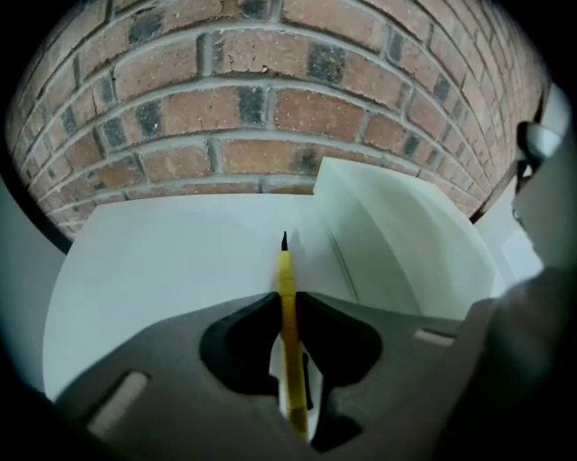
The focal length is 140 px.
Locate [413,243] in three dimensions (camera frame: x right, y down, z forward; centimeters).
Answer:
(11.4, 1.3, 9.9)

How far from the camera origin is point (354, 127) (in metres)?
0.14

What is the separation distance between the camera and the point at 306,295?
0.306 feet

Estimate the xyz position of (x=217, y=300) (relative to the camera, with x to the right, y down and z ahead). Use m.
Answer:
(-0.067, 0.067, 0.111)

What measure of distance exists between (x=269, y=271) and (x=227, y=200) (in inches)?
4.84

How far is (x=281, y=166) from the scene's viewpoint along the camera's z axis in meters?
0.17

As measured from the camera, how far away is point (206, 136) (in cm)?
12.1

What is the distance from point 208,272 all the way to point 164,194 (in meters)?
0.14

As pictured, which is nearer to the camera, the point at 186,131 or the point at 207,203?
the point at 186,131

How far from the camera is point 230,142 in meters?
0.13

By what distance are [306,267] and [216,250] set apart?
0.10 metres

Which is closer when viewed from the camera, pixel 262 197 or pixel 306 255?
pixel 306 255

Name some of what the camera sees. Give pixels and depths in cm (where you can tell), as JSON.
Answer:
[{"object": "white table", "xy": [152, 261]}, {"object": "utility knife", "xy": [286, 293], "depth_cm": 10.2}]

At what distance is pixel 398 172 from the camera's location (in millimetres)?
202

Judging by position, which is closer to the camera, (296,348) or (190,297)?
(296,348)

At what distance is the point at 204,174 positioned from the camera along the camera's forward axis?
0.505ft

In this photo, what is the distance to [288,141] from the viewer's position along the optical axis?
147mm

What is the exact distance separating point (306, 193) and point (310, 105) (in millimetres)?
122
